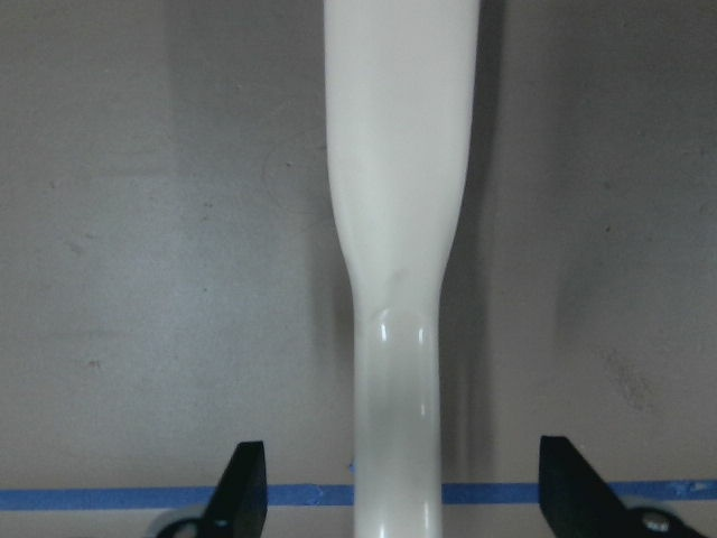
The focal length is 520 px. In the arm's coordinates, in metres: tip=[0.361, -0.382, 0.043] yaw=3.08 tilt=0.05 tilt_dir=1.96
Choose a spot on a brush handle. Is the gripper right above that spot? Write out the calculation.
Brush handle: pixel (399, 55)
Where the gripper would land: (399, 456)
Offset right in the picture ≈ 0.000 m
Offset up in the picture ≈ 0.112 m
Picture right, in the arm's axes = (cos(yaw), sin(yaw)) = (cos(3.08), sin(3.08)) = (-0.998, 0.062)
Picture up, in the arm's axes = (-sin(yaw), cos(yaw)) = (-0.062, -0.998)
Move = offset right × picture right + offset up × picture up = 0.000 × (-0.998, 0.062) + 0.112 × (-0.062, -0.998) = (-0.007, -0.112) m
New position = tip + move = (0.361, -0.382) + (-0.007, -0.112) = (0.354, -0.494) m
Length of the move = √((-0.007)² + (-0.112)²) = 0.112 m
Lined up (within 0.02 m)? 0.112 ≥ 0.02, so no
